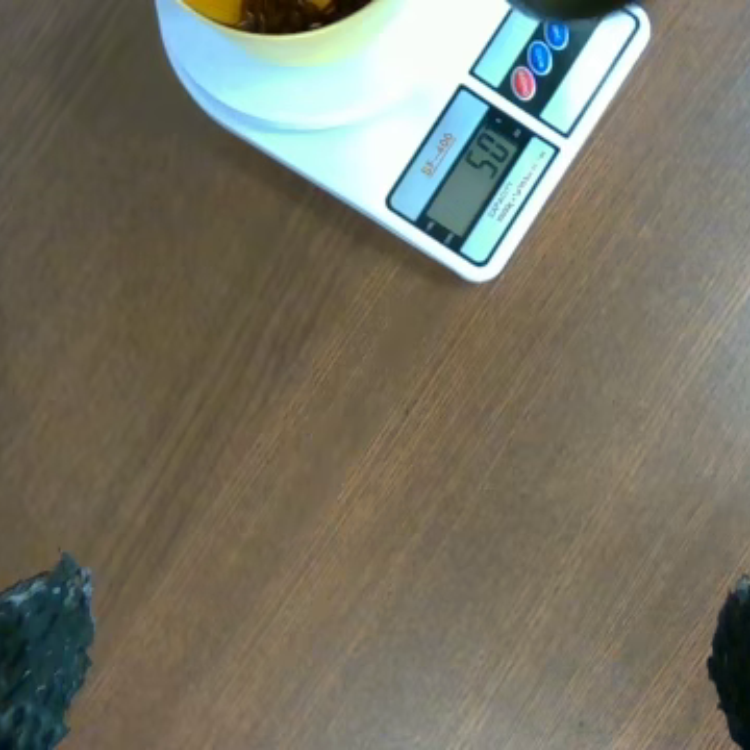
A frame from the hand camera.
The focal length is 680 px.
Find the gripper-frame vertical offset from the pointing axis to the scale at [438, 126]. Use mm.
up by 38 millimetres
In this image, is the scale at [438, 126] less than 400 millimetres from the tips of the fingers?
yes
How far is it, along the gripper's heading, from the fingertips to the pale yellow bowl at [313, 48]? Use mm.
~240 millimetres
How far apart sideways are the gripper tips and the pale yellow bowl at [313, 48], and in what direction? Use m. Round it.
left by 0.04 metres
